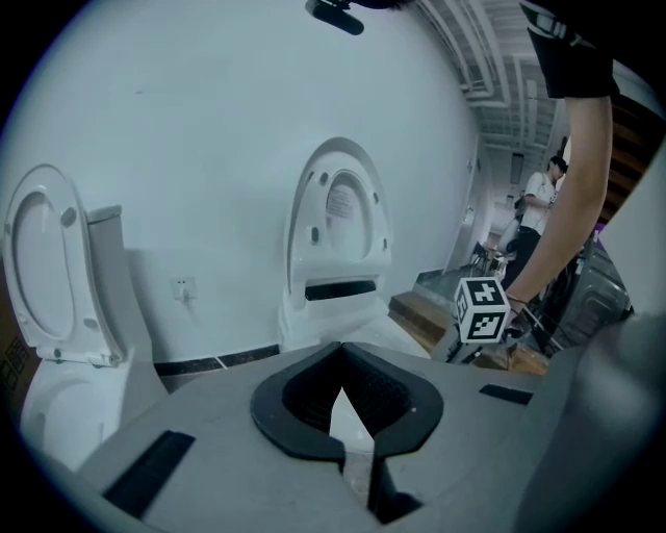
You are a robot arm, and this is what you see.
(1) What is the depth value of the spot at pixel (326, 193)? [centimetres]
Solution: 41.9 centimetres
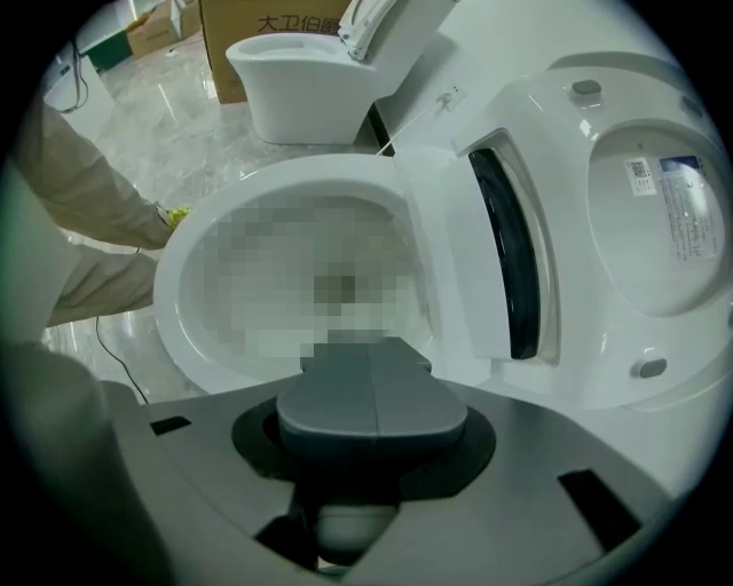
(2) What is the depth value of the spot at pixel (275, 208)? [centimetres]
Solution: 22.8 centimetres
